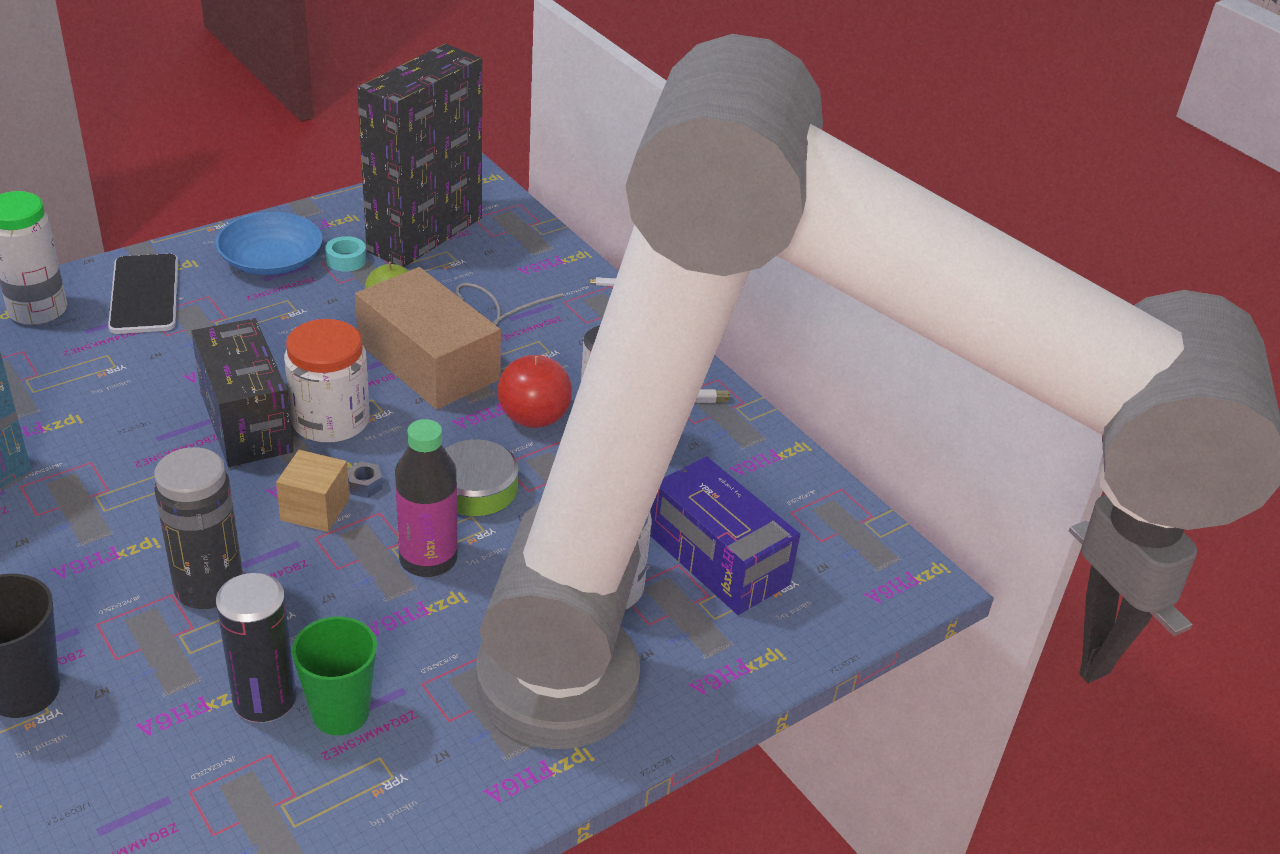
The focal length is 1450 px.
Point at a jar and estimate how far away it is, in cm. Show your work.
Pixel: (327, 380)
Endpoints: (321, 319), (333, 442)
Span in pixels = √((333 - 321)² + (442 - 319)²) = 124 px
Physical span ≈ 12.7 cm
Depth = focal length × physical span / span in pixels = 1450 × 12.7 / 124 = 148.5 cm
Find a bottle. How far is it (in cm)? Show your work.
Pixel: (426, 503)
Endpoints: (396, 498), (456, 498)
Span in pixels = 456 - 396 = 60 px
Physical span ≈ 5.4 cm
Depth = focal length × physical span / span in pixels = 1450 × 5.4 / 60 = 130.5 cm
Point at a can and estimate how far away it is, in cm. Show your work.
Pixel: (257, 646)
Endpoints: (224, 653), (289, 642)
Span in pixels = √((289 - 224)² + (653 - 642)²) = 66 px
Physical span ≈ 5.2 cm
Depth = focal length × physical span / span in pixels = 1450 × 5.2 / 66 = 114.2 cm
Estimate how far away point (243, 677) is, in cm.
118.7
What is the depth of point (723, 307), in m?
0.963
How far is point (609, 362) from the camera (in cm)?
100.4
